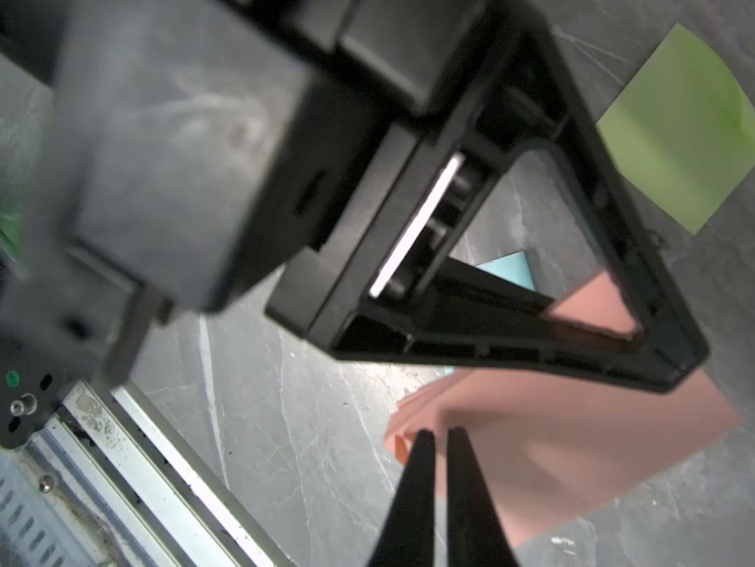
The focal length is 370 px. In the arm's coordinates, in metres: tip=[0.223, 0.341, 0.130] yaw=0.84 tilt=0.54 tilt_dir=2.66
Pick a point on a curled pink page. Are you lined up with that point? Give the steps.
Curled pink page: pixel (570, 441)
Spot straight below the gripper: (462, 346)
Offset right in the image: about 0.033 m
Offset up in the image: about 0.003 m
Image right, in the arm's axes = (cos(yaw), sin(yaw)) = (cos(0.84), sin(0.84)) = (0.667, 0.745)
Image up, in the arm's axes = (-sin(yaw), cos(yaw)) = (-0.745, 0.667)
Move = offset right * image right + offset up * image up = 0.033 * (0.667, 0.745) + 0.003 * (-0.745, 0.667) = (0.020, 0.027) m
Goal = tip + move = (0.223, 0.341) + (0.020, 0.027) = (0.243, 0.368) m
Distance to move = sqrt(0.020^2 + 0.027^2) = 0.034 m
Lined up (within 0.02 m)? 0.034 >= 0.02, so no
